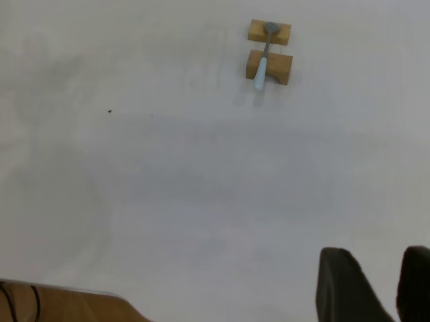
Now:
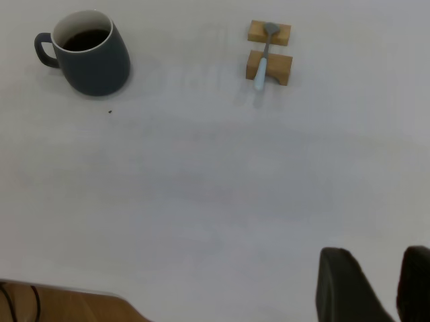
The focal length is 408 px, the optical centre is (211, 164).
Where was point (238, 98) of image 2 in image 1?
[238, 98]
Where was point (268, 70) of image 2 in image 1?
[268, 70]
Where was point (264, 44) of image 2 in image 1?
[264, 44]
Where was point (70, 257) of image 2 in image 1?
[70, 256]
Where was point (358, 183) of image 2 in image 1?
[358, 183]
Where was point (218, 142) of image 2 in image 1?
[218, 142]
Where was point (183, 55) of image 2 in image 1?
[183, 54]
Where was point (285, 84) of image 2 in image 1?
[286, 83]
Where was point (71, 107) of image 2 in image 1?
[70, 106]
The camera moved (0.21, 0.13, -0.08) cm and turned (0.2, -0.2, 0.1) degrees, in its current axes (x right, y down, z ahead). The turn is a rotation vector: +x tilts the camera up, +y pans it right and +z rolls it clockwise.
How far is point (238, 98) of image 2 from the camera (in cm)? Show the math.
Match in image 1: (238, 98)
Lens distortion: small
Without the rotation = (238, 98) rotated by (-0.2, 0.2, -0.1) degrees = (239, 99)
Shift in x = 239 - 238 = 1 px, too small to triangulate
Depth: about 56.5 cm
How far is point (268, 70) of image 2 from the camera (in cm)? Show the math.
Match in image 1: (268, 70)
Lens distortion: small
Without the rotation = (268, 70) rotated by (-0.2, 0.2, -0.1) degrees = (269, 71)
Shift in x = 269 - 268 = 1 px, too small to triangulate
Depth: about 56.0 cm
